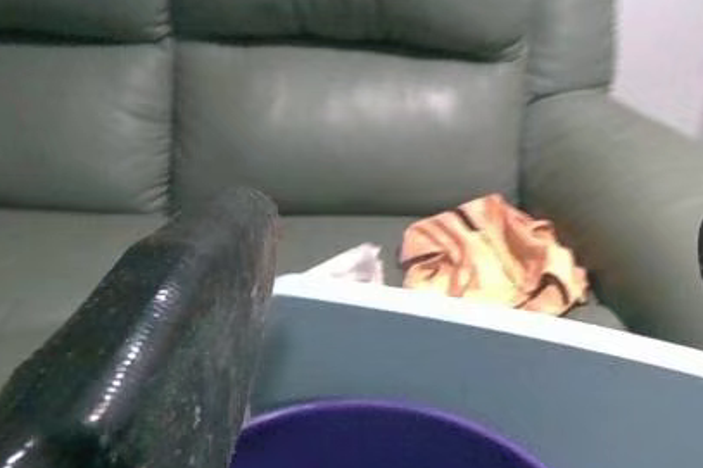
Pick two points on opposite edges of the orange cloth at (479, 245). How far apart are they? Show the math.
Actual span ≈ 21.5 cm
Opposite edges: (404, 232), (576, 263)
Apparent span = √((576 − 404)² + (263 − 232)²) = 175 px
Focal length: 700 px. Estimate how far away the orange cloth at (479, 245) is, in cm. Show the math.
Depth = focal length × actual span / apparent span = 700 × 21.5 / 175 = 86.0 cm
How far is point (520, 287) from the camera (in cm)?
84.3
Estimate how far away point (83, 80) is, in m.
0.926
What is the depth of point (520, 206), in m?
1.010
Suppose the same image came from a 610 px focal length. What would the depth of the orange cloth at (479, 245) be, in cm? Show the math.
Depth = focal length × actual span / apparent span = 610 × 21.5 / 175 = 74.9 cm
